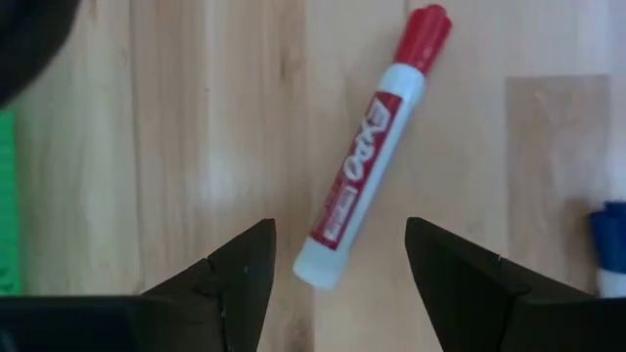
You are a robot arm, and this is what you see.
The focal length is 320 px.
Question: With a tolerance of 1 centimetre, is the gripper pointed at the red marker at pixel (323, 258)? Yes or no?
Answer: no

